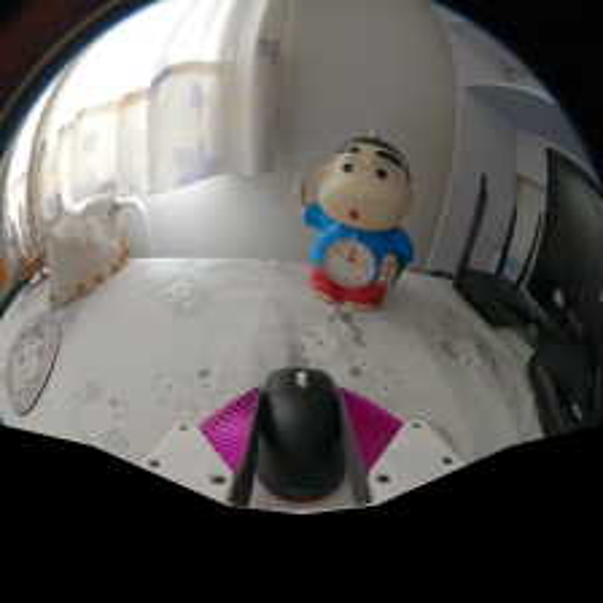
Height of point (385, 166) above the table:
0.189 meters
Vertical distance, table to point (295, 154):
0.174 meters
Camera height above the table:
0.195 meters
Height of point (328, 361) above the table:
0.000 meters
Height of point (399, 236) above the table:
0.106 meters
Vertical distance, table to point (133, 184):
0.131 meters
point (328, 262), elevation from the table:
0.058 meters
